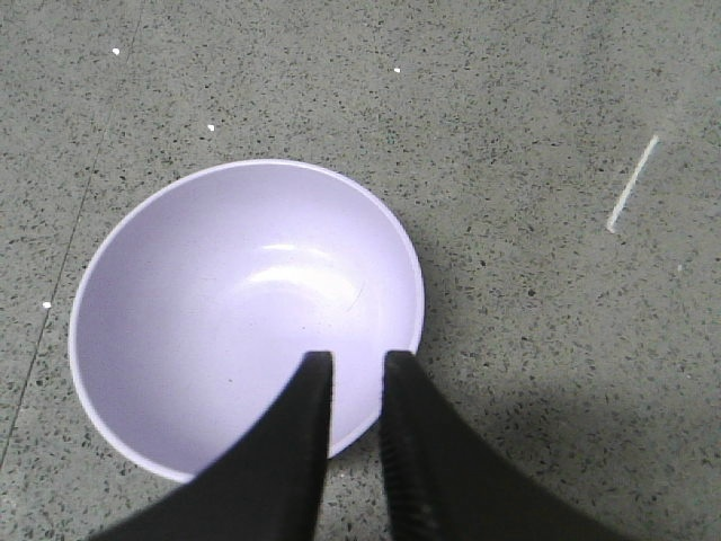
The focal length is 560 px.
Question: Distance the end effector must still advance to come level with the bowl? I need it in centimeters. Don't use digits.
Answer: Fourteen centimetres.

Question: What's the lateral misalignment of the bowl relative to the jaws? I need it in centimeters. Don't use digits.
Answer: Five centimetres to the left.

